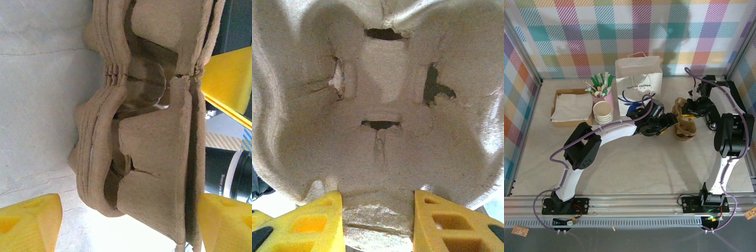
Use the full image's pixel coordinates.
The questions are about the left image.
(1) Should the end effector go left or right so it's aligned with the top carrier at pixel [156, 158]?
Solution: Right.
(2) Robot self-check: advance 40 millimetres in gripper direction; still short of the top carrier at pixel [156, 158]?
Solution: No.
